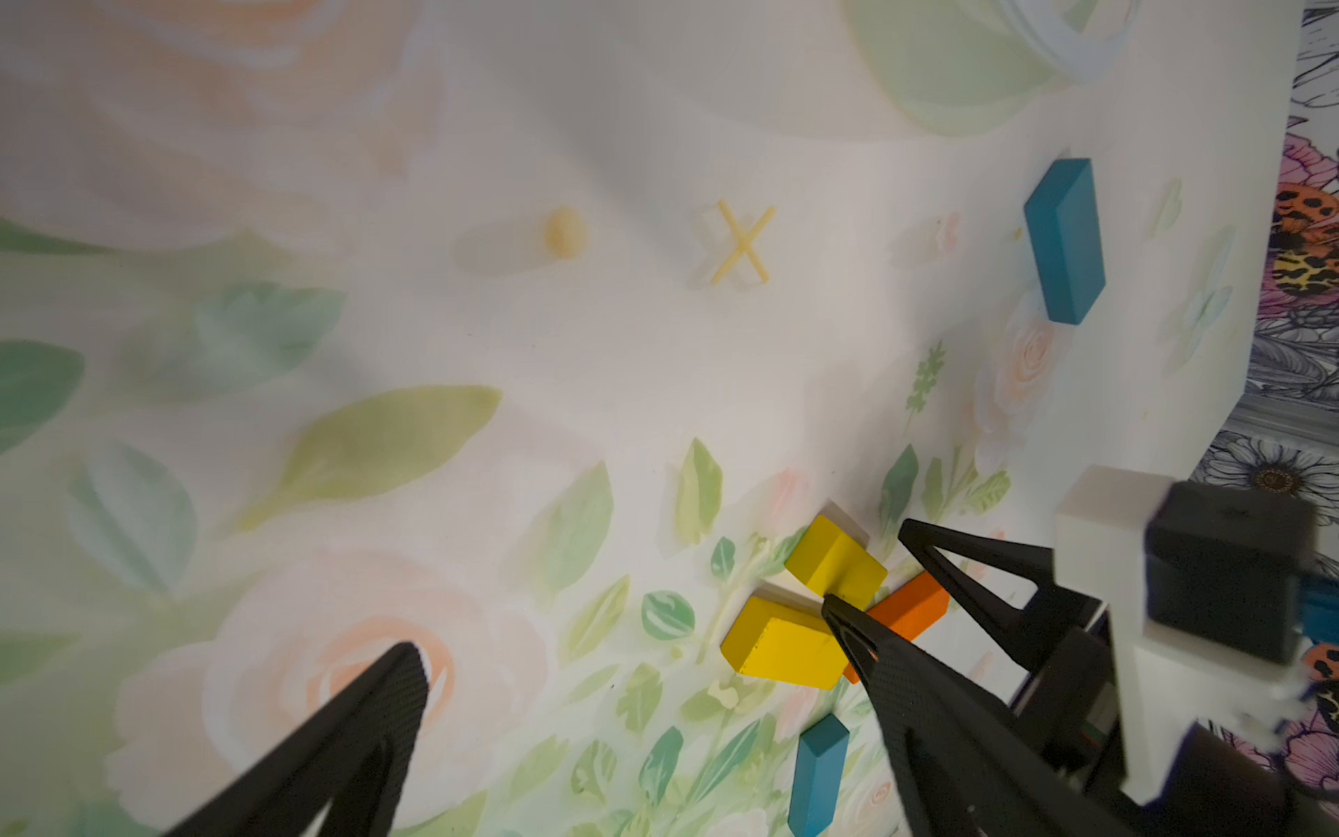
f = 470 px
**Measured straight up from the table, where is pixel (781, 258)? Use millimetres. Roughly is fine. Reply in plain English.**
Measured up from the table, pixel (781, 258) is at 0mm.

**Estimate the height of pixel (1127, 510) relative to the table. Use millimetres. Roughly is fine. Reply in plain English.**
Measured up from the table, pixel (1127, 510) is at 94mm.

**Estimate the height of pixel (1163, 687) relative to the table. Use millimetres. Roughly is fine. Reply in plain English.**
Pixel (1163, 687) is 114mm above the table.

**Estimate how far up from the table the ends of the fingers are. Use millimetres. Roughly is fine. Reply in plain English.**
The tool tip's height over the table is 69mm.

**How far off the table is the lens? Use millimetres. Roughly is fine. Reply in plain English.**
The lens's height over the table is 129mm.

